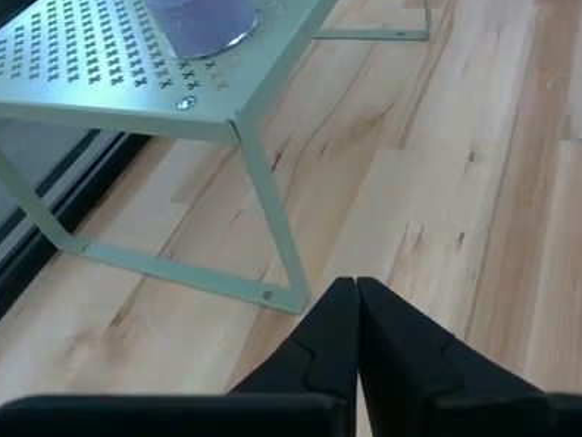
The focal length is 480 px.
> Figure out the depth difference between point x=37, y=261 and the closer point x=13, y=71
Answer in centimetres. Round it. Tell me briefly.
Just about 11 cm.
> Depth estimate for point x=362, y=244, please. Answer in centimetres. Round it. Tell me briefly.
That's 33 cm.
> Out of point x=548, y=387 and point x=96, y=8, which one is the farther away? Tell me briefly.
I think point x=96, y=8.
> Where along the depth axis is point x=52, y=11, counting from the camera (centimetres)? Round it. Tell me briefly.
It's roughly 33 cm from the lens.
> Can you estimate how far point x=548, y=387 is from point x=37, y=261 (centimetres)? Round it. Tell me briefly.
About 38 cm.
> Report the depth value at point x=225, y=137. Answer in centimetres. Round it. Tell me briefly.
Looks like 20 cm.
